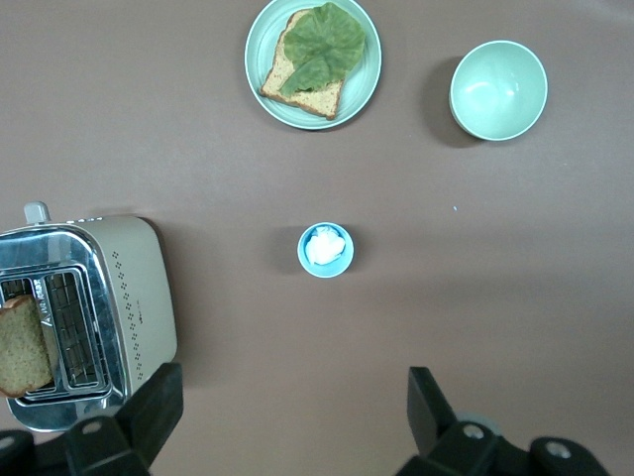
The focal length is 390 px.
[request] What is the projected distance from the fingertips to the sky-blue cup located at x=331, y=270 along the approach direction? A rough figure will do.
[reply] Approximately 0.40 meters.
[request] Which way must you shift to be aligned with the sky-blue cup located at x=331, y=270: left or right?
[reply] Right.
